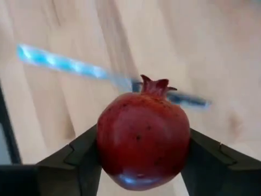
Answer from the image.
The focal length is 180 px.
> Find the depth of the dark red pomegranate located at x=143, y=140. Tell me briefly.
Along the camera's viewing axis, the dark red pomegranate located at x=143, y=140 is 7.1 centimeters out.
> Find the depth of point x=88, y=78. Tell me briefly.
Along the camera's viewing axis, point x=88, y=78 is 19.7 centimeters out.
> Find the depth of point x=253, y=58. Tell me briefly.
Along the camera's viewing axis, point x=253, y=58 is 16.3 centimeters out.
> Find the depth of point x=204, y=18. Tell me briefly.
Along the camera's viewing axis, point x=204, y=18 is 17.0 centimeters out.
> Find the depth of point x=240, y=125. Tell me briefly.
Along the camera's viewing axis, point x=240, y=125 is 16.8 centimeters out.
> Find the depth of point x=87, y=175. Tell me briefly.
Along the camera's viewing axis, point x=87, y=175 is 6.7 centimeters out.
